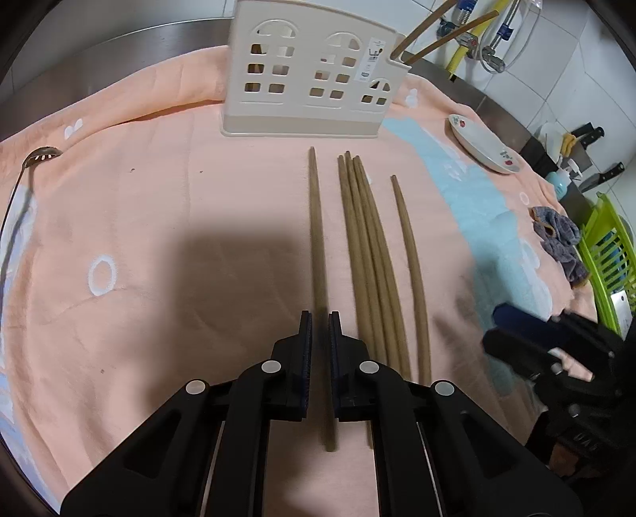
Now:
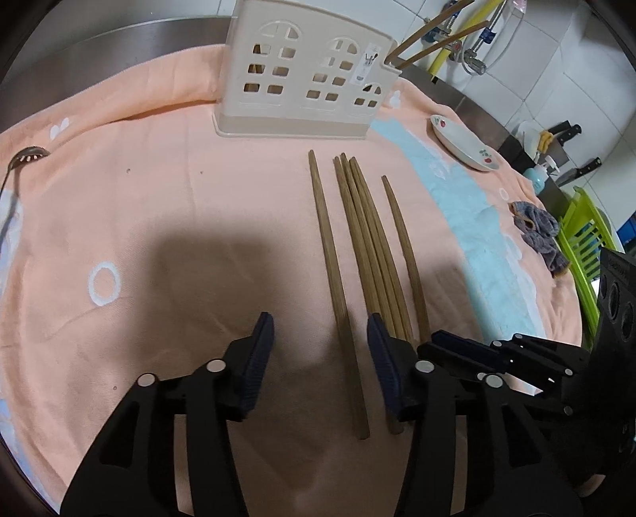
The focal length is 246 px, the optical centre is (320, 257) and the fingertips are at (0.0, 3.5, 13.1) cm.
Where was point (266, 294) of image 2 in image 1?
[248, 293]
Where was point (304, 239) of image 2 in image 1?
[294, 239]
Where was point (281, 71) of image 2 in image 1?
[281, 70]
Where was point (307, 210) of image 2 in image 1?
[301, 209]
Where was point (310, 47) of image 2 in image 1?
[309, 44]
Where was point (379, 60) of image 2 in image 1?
[385, 55]
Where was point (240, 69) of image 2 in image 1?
[239, 69]
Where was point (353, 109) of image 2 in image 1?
[360, 107]
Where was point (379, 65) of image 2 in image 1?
[385, 60]
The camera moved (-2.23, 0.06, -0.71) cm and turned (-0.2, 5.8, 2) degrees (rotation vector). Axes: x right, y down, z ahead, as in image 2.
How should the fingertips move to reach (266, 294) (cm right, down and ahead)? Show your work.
Match in image 1: (248, 293)
Lens distortion: small
Without the rotation = (248, 293) rotated by (0.2, -5.8, -2) degrees = (221, 296)
Disparity in x = 221 − 266 = -45 px
Pixels from centre = 221 − 320 = -99 px
Depth = (focal length × move right − pixels from centre × move ahead) / disparity = (246 × (-2.23) − (-99) × (-0.71)) / (-45) = (-548.58 − 70.29) / (-45) = -618.87 / (-45) = 13.8 cm
Right of the camera = (x − centre x) × depth / focal length = (266 − 320) × 13.8 / 246 = -3.0 cm
Down from the camera = (y − centre y) × depth / focal length = (294 − 257) × 13.8 / 246 = 2.1 cm
Offset = (right, down, depth) − fingertips = (-3.0, 2.1, 13.8) − (0.0, 3.5, 13.1) = (-3.0, -1.4, 0.7) cm
Is that point where the fingertips would close? maybe
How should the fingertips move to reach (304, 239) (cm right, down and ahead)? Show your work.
Match in image 1: (294, 239)
Lens distortion: small
Without the rotation = (294, 239) rotated by (0.2, -5.8, -2) degrees = (268, 239)
Disparity in x = 268 − 304 = -36 px
Pixels from centre = 268 − 320 = -52 px
Depth = (focal length × move right − pixels from centre × move ahead) / disparity = (246 × (-2.23) − (-52) × (-0.71)) / (-36) = (-548.58 − 36.92) / (-36) = -585.5 / (-36) = 16.3 cm
Right of the camera = (x − centre x) × depth / focal length = (304 − 320) × 16.3 / 246 = -1.1 cm
Down from the camera = (y − centre y) × depth / focal length = (239 − 257) × 16.3 / 246 = -1.2 cm
Offset = (right, down, depth) − fingertips = (-1.1, -1.2, 16.3) − (0.0, 3.5, 13.1) = (-1.1, -4.7, 3.2) cm
Is that point where the fingertips would close? no
